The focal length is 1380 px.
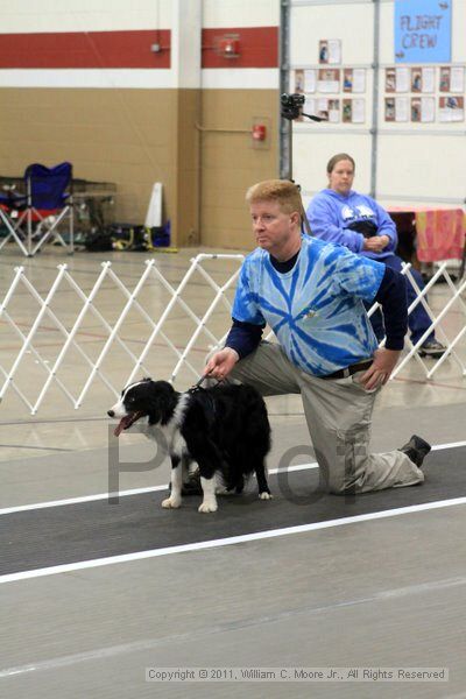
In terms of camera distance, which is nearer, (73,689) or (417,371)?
(73,689)

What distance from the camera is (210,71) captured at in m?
15.8

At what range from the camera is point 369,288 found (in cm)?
497

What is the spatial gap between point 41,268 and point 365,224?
6.74m

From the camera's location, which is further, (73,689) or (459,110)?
(459,110)

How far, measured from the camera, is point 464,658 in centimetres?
355

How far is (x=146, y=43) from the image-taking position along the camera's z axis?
16.0 m

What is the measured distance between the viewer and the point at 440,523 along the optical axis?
4848 millimetres

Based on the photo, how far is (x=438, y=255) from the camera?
1243 cm

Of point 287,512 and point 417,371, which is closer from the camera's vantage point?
point 287,512

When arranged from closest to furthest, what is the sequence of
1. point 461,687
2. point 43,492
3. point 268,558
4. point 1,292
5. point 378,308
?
point 461,687, point 268,558, point 43,492, point 378,308, point 1,292

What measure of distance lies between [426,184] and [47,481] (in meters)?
9.14

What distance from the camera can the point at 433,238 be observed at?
1242 cm

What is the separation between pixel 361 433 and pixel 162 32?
11.5 m

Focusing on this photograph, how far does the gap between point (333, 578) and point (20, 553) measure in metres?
1.05

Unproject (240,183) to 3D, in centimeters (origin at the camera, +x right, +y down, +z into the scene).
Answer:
(9, -188, 1560)

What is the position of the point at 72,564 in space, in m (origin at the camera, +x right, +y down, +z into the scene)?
(-0.51, 0.69, 4.40)

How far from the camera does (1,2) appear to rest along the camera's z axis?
1747 centimetres

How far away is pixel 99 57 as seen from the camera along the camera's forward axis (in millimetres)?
16516

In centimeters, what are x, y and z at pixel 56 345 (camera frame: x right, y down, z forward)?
(-119, -3, 929)

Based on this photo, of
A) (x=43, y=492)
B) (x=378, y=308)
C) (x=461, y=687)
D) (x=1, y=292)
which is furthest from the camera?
(x=1, y=292)

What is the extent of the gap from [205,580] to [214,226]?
11989 mm

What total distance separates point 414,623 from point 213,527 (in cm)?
116
